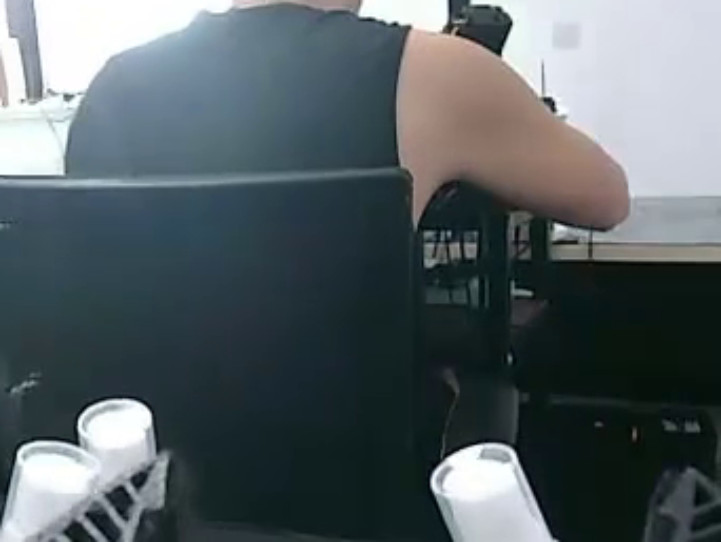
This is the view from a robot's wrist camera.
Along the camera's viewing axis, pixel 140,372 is 74.7 cm out.
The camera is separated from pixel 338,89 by 82.0 cm.
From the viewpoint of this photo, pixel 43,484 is 19.6 cm away.
